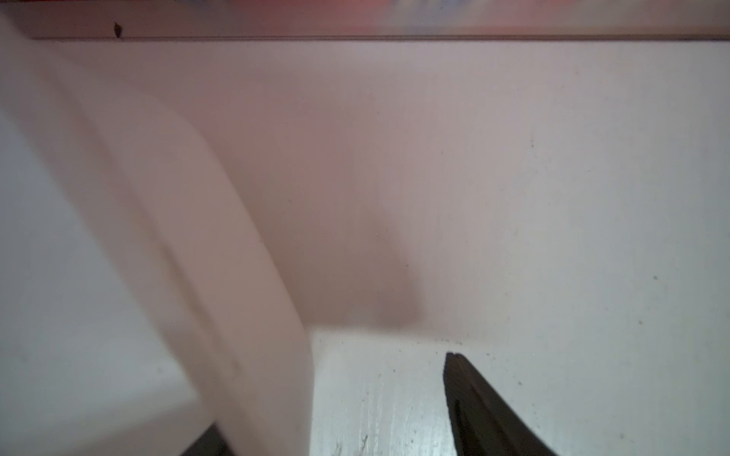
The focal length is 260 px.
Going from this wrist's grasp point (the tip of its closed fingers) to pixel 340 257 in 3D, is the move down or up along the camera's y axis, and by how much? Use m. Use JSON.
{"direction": "up", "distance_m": 0.036}

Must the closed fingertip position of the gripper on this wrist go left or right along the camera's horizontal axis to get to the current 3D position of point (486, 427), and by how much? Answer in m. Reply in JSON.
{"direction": "right", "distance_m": 0.031}

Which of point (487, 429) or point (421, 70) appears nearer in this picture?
point (487, 429)

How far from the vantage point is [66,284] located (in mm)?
118

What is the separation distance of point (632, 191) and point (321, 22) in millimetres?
162

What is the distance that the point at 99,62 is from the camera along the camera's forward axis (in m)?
0.126

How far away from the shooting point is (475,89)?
0.117m

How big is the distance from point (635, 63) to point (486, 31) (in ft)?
0.220

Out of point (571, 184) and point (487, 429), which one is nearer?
point (487, 429)

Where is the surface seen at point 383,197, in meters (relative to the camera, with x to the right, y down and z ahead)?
(0.008, -0.012, 0.118)

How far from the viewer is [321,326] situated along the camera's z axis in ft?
0.387

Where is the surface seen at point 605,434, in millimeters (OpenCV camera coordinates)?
(105, 86, 111)

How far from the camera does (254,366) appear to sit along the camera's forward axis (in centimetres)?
11.4

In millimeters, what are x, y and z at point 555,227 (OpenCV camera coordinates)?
(85, 1, 114)

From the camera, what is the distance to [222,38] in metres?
0.127

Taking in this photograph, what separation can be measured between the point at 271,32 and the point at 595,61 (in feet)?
0.500

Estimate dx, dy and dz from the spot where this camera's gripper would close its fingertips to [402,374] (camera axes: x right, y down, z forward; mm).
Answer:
(16, 14, 21)

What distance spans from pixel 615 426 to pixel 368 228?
0.135m

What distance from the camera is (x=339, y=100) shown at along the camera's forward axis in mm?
120

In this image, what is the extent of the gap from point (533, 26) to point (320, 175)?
121 millimetres

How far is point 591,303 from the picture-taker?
0.113 meters

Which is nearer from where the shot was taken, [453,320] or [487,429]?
[487,429]

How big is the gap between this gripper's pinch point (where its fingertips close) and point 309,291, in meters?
0.041

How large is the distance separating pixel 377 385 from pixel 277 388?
4.5cm

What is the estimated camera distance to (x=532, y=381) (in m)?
0.113
